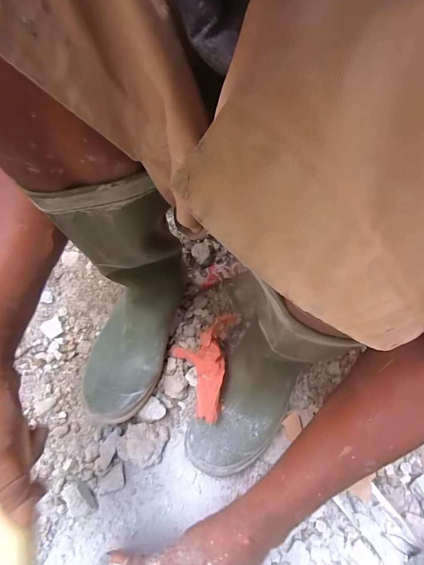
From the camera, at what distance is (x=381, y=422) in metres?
0.265

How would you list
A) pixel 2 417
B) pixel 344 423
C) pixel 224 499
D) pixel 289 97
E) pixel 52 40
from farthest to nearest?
pixel 224 499 → pixel 344 423 → pixel 2 417 → pixel 52 40 → pixel 289 97

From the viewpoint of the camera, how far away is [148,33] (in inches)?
6.10

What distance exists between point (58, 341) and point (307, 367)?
1.253 feet

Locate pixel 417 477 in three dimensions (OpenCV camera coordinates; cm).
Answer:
(25.1, 23.7, 40.5)

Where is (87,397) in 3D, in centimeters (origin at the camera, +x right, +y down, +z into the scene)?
(-15.7, 14.5, 42.6)

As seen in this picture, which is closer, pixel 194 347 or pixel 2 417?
pixel 2 417

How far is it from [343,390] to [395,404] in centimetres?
4.4

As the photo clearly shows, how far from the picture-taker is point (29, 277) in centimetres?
30.9

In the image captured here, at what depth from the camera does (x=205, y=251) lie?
59.3 cm

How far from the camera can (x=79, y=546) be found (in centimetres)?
40.4

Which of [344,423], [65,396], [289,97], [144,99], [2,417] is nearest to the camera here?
[289,97]

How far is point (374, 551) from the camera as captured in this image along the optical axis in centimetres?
38.2

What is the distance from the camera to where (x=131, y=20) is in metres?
0.150

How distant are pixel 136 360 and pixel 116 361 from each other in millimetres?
26

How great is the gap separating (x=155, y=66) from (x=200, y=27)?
0.032 metres

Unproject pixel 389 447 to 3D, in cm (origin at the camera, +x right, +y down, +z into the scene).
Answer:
(14.0, 13.0, 26.3)

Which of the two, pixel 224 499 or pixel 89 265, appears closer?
pixel 224 499

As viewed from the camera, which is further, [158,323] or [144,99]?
[158,323]

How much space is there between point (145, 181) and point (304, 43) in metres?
0.204

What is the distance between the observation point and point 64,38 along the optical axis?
0.503 ft

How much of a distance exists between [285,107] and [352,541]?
0.489 meters

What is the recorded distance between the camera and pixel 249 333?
44.7 centimetres
